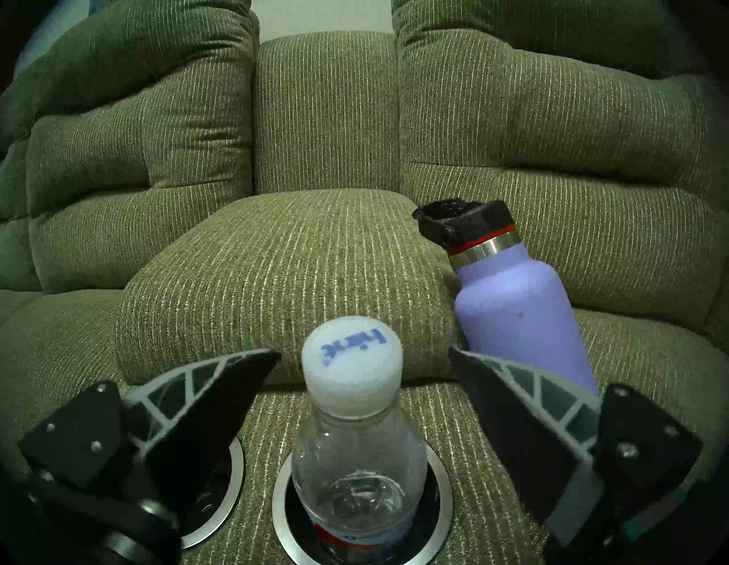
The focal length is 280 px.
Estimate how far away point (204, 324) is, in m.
0.199
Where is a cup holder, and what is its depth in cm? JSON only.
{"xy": [297, 534], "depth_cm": 13.2}
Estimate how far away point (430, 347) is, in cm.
20.3
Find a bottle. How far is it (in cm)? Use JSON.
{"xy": [514, 314], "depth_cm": 15.6}
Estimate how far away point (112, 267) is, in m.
0.463
